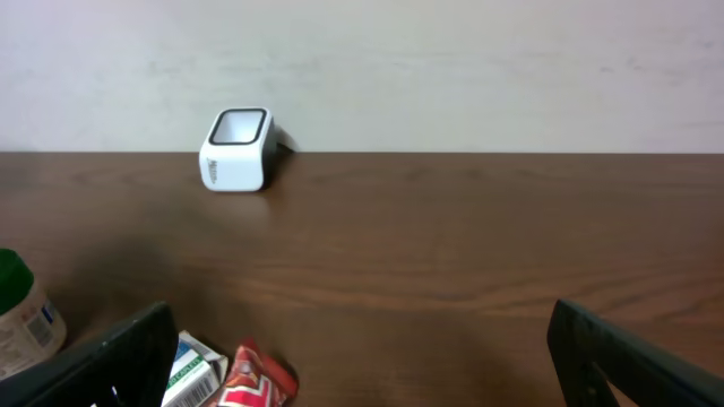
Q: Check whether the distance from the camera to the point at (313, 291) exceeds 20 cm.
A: yes
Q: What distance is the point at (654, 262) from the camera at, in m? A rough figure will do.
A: It's 0.35 m away.
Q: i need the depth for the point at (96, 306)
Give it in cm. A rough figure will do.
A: Around 33 cm.
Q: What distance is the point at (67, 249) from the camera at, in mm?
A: Looks like 411 mm.
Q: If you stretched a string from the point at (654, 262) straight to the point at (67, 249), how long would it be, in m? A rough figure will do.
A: Somewhere around 0.62 m.
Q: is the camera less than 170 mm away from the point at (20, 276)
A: no
